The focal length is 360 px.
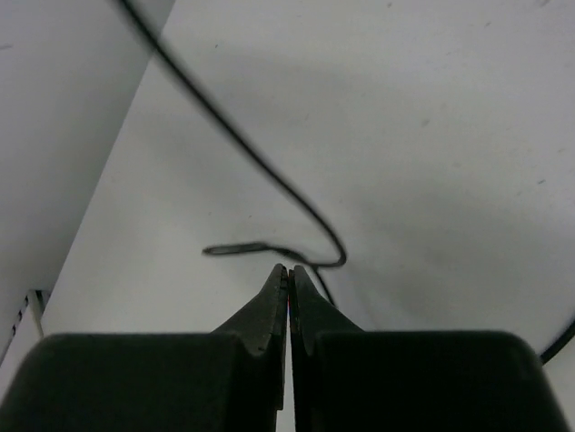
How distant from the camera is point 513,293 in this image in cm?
16.5

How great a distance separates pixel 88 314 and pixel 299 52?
40.2 cm

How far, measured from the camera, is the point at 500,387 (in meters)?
0.03

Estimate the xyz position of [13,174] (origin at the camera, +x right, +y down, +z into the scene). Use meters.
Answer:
(-0.415, -0.063, 0.538)

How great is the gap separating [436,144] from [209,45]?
303 millimetres

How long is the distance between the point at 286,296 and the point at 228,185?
22.9 cm

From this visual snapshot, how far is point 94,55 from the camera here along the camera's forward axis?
530 mm

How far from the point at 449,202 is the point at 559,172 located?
51mm

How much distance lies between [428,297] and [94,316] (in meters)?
0.41

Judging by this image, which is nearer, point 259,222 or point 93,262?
point 259,222

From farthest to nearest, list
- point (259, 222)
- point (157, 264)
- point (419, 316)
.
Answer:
point (157, 264), point (259, 222), point (419, 316)

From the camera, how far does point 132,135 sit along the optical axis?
484mm

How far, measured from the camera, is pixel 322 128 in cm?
26.5

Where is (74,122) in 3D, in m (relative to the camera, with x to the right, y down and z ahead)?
(-0.332, -0.146, 0.553)

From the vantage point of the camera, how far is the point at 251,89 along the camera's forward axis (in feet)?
1.09

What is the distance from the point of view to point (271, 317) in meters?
0.09

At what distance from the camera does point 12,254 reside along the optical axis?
0.58 meters

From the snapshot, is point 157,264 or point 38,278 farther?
point 38,278

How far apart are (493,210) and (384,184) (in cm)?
6.4

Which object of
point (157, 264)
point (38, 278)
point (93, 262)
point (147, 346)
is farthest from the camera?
point (38, 278)

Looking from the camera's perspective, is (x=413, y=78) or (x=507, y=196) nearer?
(x=507, y=196)

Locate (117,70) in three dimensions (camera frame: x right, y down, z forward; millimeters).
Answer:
(-265, -226, 554)

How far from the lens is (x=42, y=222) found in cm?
58.9
